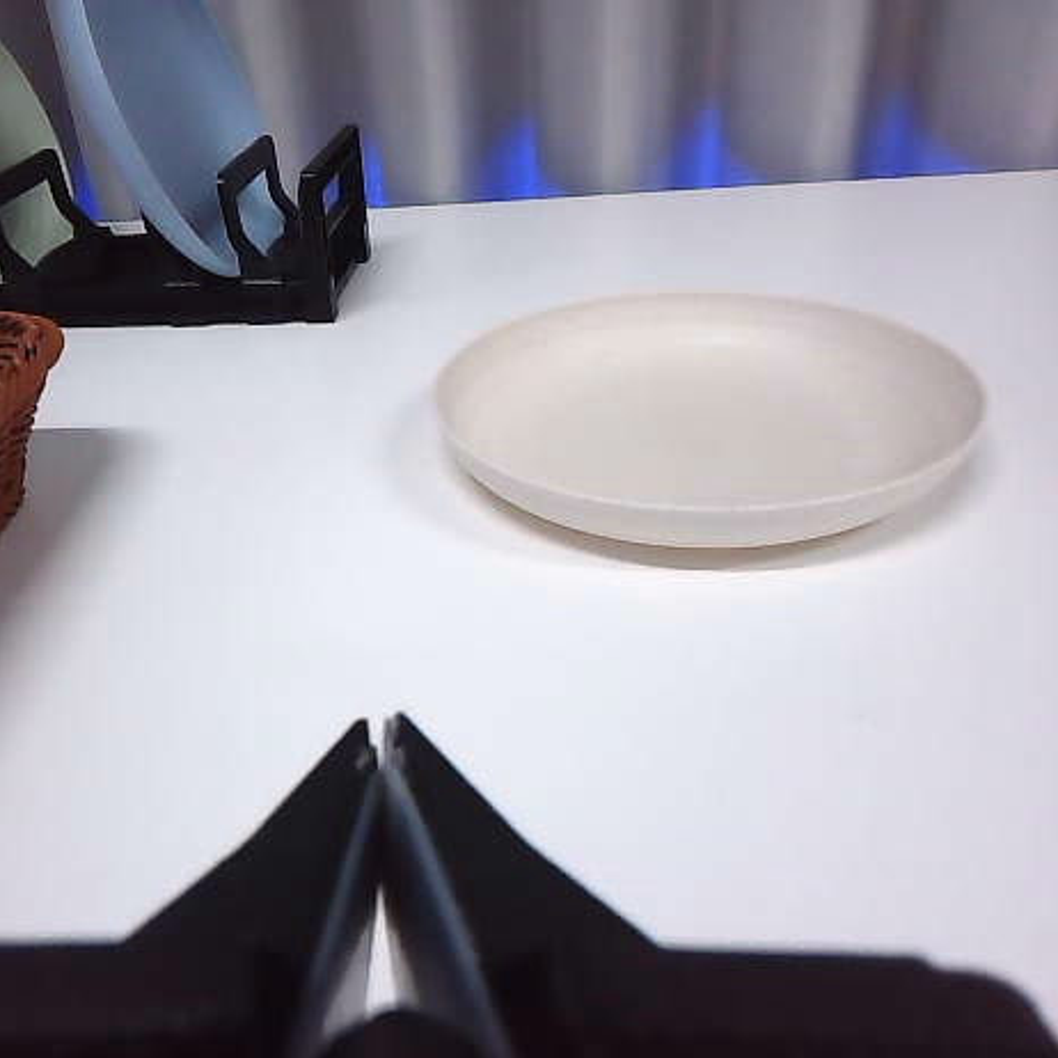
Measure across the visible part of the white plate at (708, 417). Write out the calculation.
Actual size ≈ 18.9 cm
Edge pixels: (440, 422), (983, 422)
Apparent size = 983 − 440 = 543 px
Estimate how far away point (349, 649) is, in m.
0.325
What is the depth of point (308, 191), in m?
0.542
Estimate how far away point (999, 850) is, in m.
0.240
